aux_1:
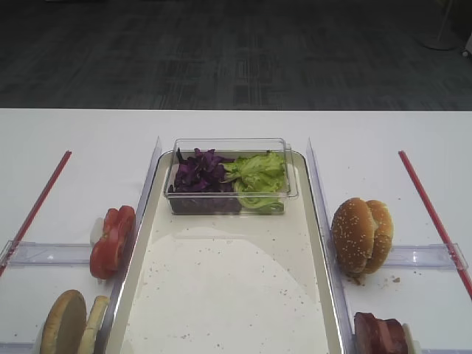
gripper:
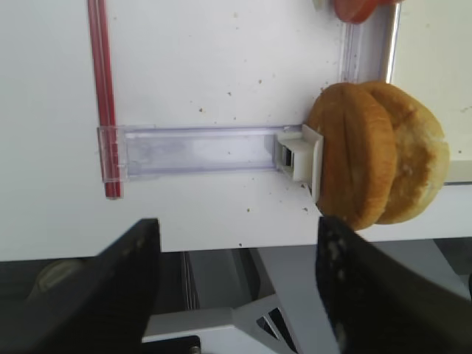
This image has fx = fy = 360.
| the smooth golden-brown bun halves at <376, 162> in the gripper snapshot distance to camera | 179 millimeters. |
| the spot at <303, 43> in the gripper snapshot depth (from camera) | 247 millimeters. |
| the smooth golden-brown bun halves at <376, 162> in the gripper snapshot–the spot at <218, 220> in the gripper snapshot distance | 137 millimeters. |
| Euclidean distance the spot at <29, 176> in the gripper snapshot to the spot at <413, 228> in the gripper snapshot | 299 millimeters. |
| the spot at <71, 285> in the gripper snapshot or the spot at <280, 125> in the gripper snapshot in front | The spot at <71, 285> in the gripper snapshot. |
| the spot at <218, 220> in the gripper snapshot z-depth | 278 millimeters. |
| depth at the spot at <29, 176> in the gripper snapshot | 247 millimeters. |
